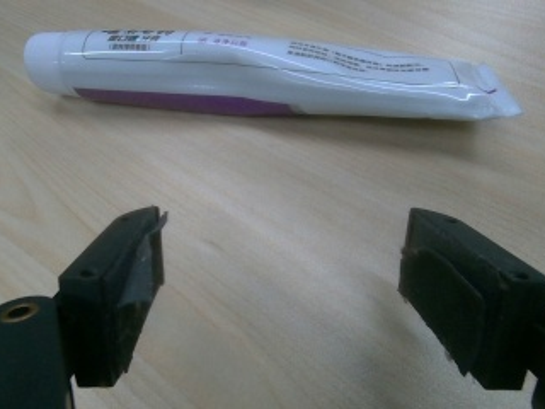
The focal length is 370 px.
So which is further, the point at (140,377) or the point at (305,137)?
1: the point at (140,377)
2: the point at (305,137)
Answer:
2
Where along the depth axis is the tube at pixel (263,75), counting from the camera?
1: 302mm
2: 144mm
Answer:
2
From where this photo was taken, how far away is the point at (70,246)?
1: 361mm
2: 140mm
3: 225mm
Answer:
2
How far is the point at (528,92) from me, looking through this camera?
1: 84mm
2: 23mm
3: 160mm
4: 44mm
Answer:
3
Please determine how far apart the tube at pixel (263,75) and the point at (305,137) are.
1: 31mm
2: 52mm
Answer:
1
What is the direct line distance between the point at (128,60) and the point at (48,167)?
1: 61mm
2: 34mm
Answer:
1
